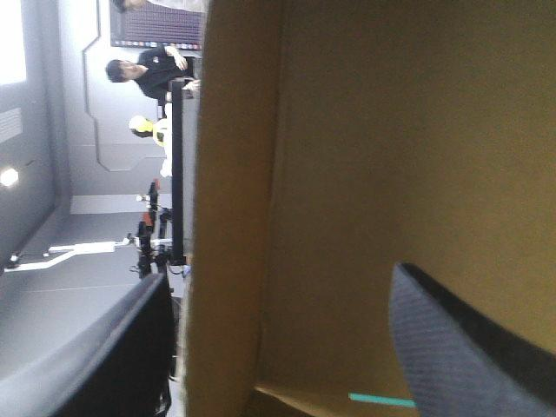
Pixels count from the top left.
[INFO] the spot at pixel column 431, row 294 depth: 0.10 m
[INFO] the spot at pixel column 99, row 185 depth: 4.59 m
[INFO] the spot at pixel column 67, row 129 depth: 4.37 m
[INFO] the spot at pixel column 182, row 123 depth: 1.72 m
